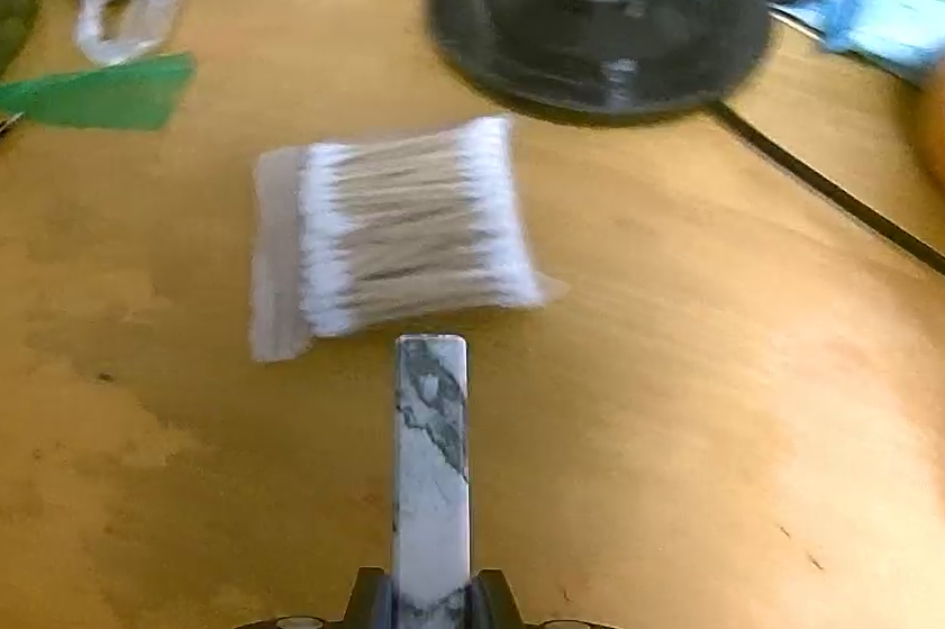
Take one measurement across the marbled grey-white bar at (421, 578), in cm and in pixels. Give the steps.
Actual size ≈ 1.3 cm
Edges: (393, 578), (468, 578)
Apparent size = 468 − 393 = 75 px
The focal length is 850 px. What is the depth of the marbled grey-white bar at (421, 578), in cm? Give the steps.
Depth = focal length × actual size / apparent size = 850 × 1.3 / 75 = 14.7 cm
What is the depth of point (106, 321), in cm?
29.3
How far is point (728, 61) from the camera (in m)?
0.30
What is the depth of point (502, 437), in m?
0.25
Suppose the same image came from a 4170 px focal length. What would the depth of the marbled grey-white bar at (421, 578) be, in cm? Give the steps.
Depth = focal length × actual size / apparent size = 4170 × 1.3 / 75 = 72.3 cm
